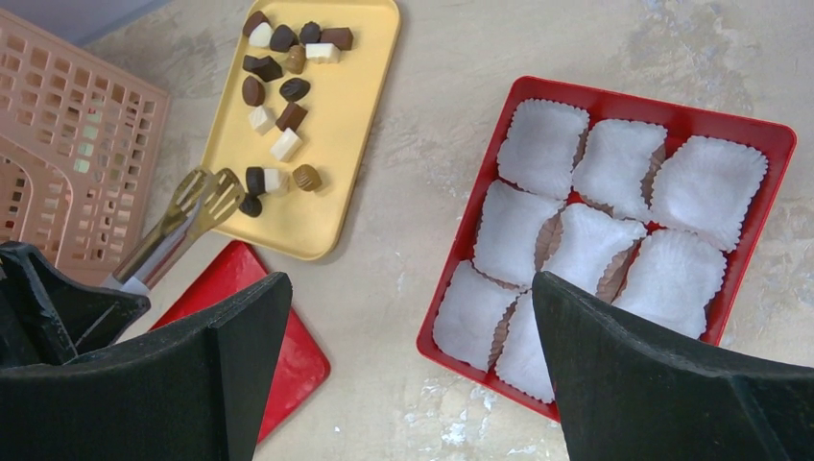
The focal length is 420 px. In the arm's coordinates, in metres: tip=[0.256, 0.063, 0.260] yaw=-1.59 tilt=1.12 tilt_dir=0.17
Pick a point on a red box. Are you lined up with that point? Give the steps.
Red box: pixel (767, 136)
Going straight down, the gripper lands at: (509, 302)
Gap right in the image ≈ 0.192 m
Gap up in the image ≈ 0.113 m
Image right, in the arm's axes = (cos(yaw), sin(yaw)) = (cos(-1.59), sin(-1.59)) = (-0.019, -1.000)
Image up, in the arm's axes = (-sin(yaw), cos(yaw)) = (1.000, -0.019)
Move = gap right * image right + gap up * image up = 0.192 * (-0.019, -1.000) + 0.113 * (1.000, -0.019) = (0.109, -0.194) m
Target = tip + move = (0.256, 0.063) + (0.109, -0.194) = (0.365, -0.131) m
Distance to move = sqrt(0.109^2 + (-0.194)^2) = 0.223 m
Lined up (within 0.02 m)? 0.223 >= 0.02, so no
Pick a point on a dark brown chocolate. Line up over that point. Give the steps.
Dark brown chocolate: pixel (337, 36)
Going straight down, the gripper lands at: (509, 302)
Gap right in the image ≈ -0.176 m
Gap up in the image ≈ 0.297 m
Image right, in the arm's axes = (cos(yaw), sin(yaw)) = (cos(-1.59), sin(-1.59)) = (-0.019, -1.000)
Image up, in the arm's axes = (-sin(yaw), cos(yaw)) = (1.000, -0.019)
Move = gap right * image right + gap up * image up = -0.176 * (-0.019, -1.000) + 0.297 * (1.000, -0.019) = (0.300, 0.170) m
Target = tip + move = (0.256, 0.063) + (0.300, 0.170) = (0.556, 0.233) m
Distance to move = sqrt(0.300^2 + 0.170^2) = 0.345 m
Lined up before moving (within 0.02 m)? 0.345 >= 0.02, so no
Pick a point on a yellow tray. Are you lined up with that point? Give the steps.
Yellow tray: pixel (298, 225)
Going straight down, the gripper lands at: (509, 302)
Gap right in the image ≈ -0.234 m
Gap up in the image ≈ 0.089 m
Image right, in the arm's axes = (cos(yaw), sin(yaw)) = (cos(-1.59), sin(-1.59)) = (-0.019, -1.000)
Image up, in the arm's axes = (-sin(yaw), cos(yaw)) = (1.000, -0.019)
Move = gap right * image right + gap up * image up = -0.234 * (-0.019, -1.000) + 0.089 * (1.000, -0.019) = (0.093, 0.232) m
Target = tip + move = (0.256, 0.063) + (0.093, 0.232) = (0.349, 0.295) m
Distance to move = sqrt(0.093^2 + 0.232^2) = 0.250 m
Lined up (within 0.02 m)? 0.250 >= 0.02, so no
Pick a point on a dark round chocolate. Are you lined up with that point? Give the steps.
Dark round chocolate: pixel (295, 88)
Going straight down, the gripper lands at: (509, 302)
Gap right in the image ≈ -0.233 m
Gap up in the image ≈ 0.247 m
Image right, in the arm's axes = (cos(yaw), sin(yaw)) = (cos(-1.59), sin(-1.59)) = (-0.019, -1.000)
Image up, in the arm's axes = (-sin(yaw), cos(yaw)) = (1.000, -0.019)
Move = gap right * image right + gap up * image up = -0.233 * (-0.019, -1.000) + 0.247 * (1.000, -0.019) = (0.251, 0.228) m
Target = tip + move = (0.256, 0.063) + (0.251, 0.228) = (0.507, 0.291) m
Distance to move = sqrt(0.251^2 + 0.228^2) = 0.339 m
Lined up (within 0.02 m)? 0.339 >= 0.02, so no
